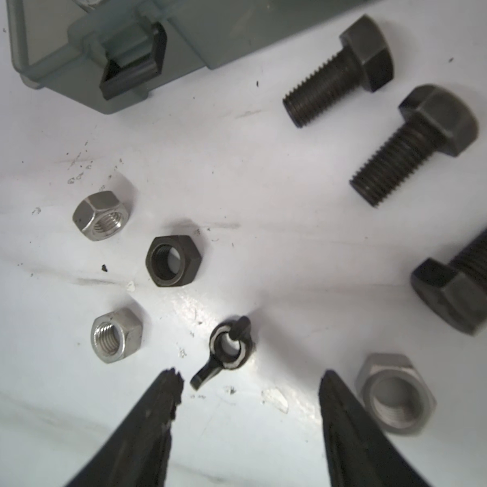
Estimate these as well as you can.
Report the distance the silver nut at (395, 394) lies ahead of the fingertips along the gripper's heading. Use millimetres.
around 7 mm

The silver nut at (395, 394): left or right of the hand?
right

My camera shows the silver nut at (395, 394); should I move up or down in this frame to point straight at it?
down

